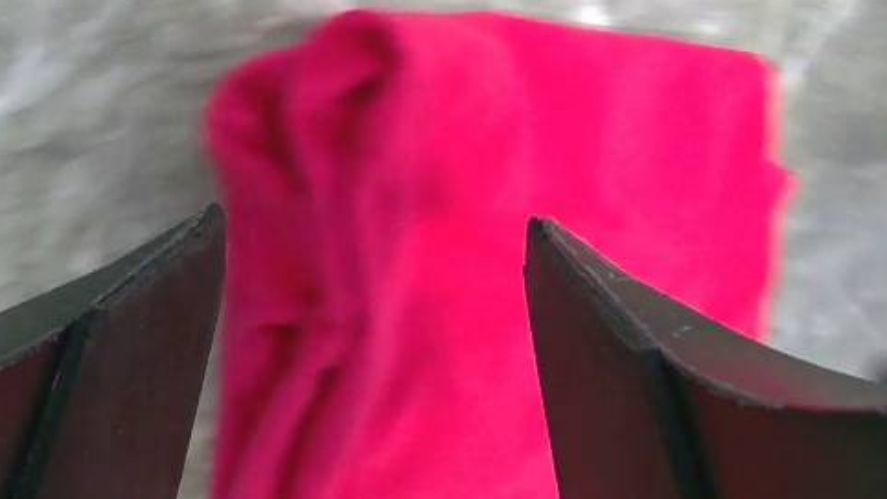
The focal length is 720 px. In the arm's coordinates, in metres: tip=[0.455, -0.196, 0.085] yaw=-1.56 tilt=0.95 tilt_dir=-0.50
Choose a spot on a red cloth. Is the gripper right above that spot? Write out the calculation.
Red cloth: at (391, 297)
Going straight down, the gripper lands at: (280, 197)
Gap right in the image ≈ 0.032 m
Gap up in the image ≈ -0.030 m
Image right, in the arm's axes = (cos(yaw), sin(yaw)) = (cos(-1.56), sin(-1.56)) = (0.011, -1.000)
Image up, in the arm's axes = (-sin(yaw), cos(yaw)) = (1.000, 0.011)
Move = gap right × image right + gap up × image up = 0.032 × (0.011, -1.000) + (-0.030) × (1.000, 0.011) = (-0.030, -0.032) m
Goal = tip + move = (0.455, -0.196) + (-0.030, -0.032) = (0.425, -0.228) m
Length of the move = √((-0.030)² + (-0.032)²) = 0.044 m
Lined up (within 0.02 m)? 0.044 ≥ 0.02, so no
